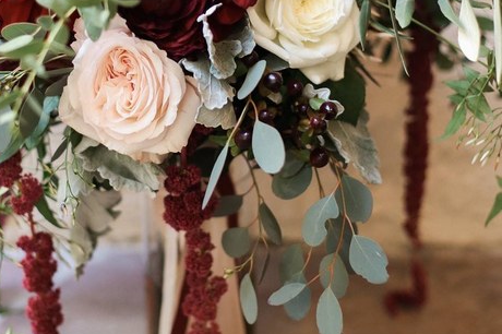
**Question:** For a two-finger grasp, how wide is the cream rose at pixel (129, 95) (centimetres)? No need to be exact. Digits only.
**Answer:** 9

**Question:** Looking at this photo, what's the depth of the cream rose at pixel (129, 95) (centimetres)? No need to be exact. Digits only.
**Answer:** 74

